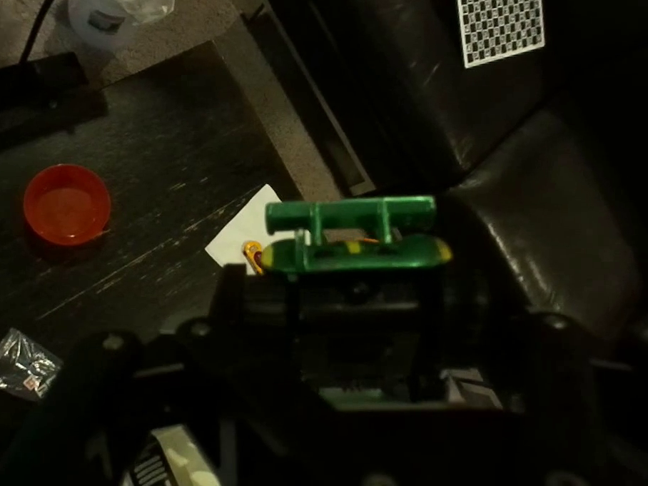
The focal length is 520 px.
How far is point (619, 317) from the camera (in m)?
1.273
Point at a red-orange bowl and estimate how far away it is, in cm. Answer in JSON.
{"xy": [66, 205], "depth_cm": 81.3}
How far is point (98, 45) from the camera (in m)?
1.233
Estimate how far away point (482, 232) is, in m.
1.166
